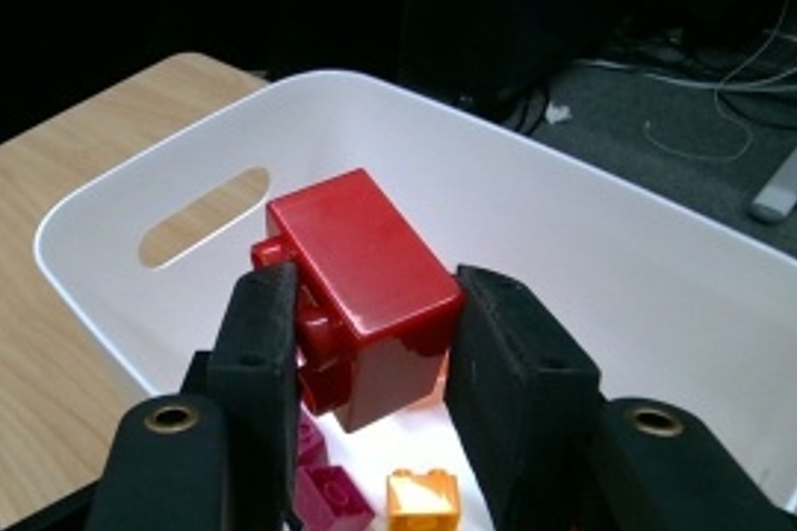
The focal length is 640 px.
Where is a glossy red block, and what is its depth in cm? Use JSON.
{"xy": [379, 293], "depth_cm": 9.8}
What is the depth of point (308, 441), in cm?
30.4
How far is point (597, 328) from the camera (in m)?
0.292
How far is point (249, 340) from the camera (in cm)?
8.0
